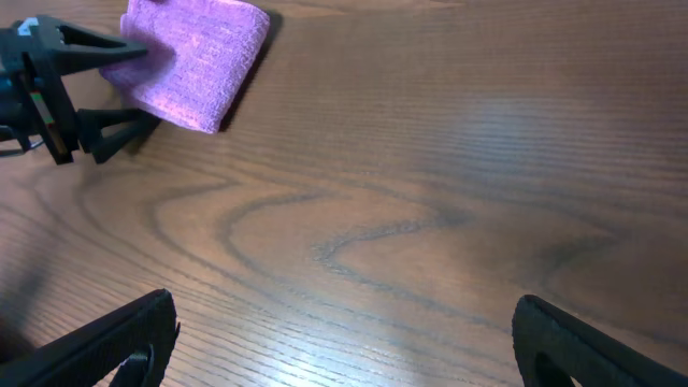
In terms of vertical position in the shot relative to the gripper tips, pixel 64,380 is further down.
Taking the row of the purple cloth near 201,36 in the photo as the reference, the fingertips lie below it.
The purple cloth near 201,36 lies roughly 33.4 cm from the fingertips.
